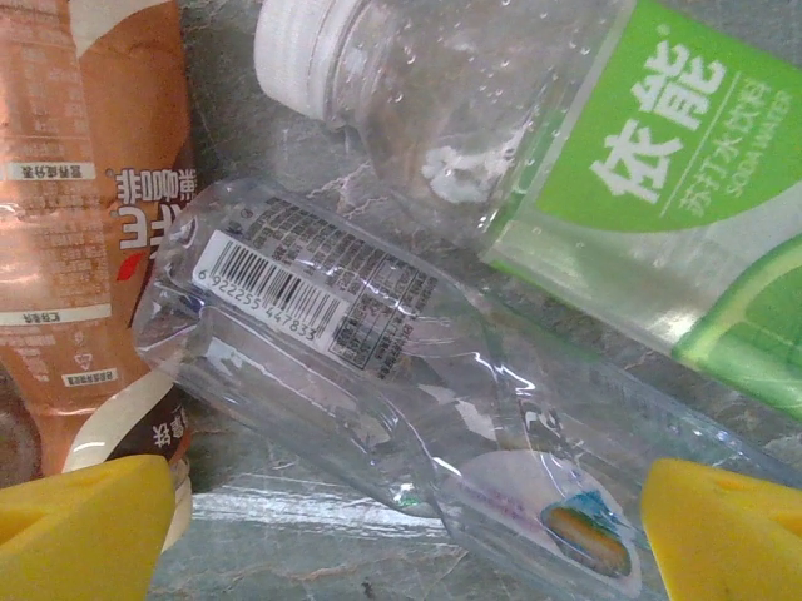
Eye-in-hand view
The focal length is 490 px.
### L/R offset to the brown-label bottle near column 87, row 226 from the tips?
6.8 centimeters to the left

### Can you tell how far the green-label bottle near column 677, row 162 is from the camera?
8.0 centimeters

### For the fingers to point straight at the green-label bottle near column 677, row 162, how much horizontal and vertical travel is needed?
4.4 centimeters to the right; 5.7 centimeters up

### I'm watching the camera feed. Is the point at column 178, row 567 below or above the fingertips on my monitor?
below

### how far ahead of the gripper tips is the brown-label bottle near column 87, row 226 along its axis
3.0 centimeters

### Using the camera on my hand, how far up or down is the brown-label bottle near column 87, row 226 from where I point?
4.1 centimeters up

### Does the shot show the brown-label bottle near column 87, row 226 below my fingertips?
no

